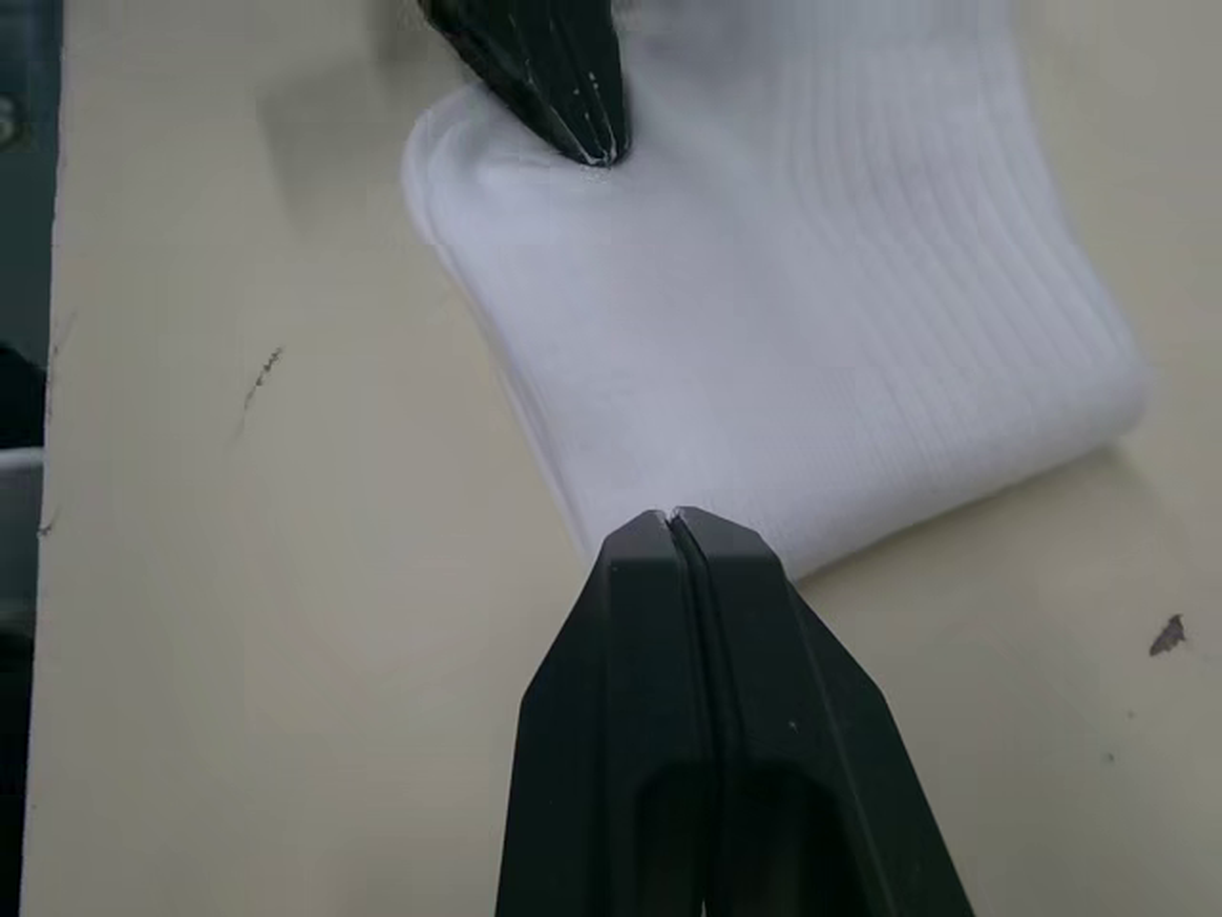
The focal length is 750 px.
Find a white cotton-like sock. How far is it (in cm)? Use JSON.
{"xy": [821, 323], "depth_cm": 12.0}
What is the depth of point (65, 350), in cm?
14.7
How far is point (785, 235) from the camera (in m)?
0.128
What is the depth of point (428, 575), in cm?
11.7
